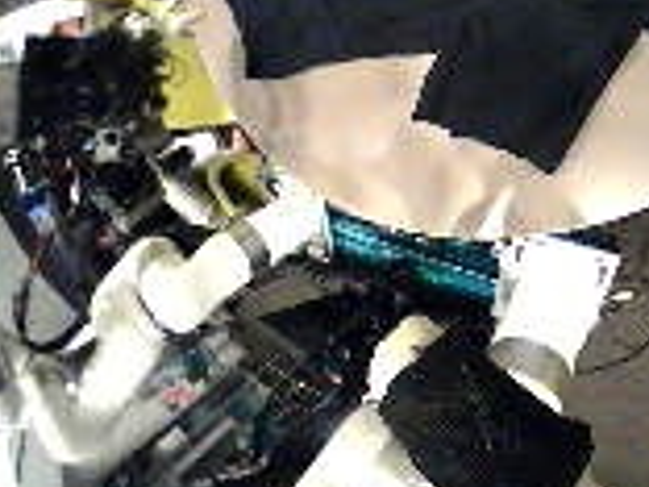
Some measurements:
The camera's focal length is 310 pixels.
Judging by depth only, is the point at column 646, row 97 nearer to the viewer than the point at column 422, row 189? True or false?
true
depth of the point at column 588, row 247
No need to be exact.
10 inches
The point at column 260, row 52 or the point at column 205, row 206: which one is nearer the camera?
the point at column 260, row 52
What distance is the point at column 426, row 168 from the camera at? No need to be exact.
12 inches
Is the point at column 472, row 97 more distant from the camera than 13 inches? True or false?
false
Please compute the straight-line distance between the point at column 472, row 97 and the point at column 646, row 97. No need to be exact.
6 inches
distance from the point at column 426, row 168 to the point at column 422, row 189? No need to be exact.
1 inch
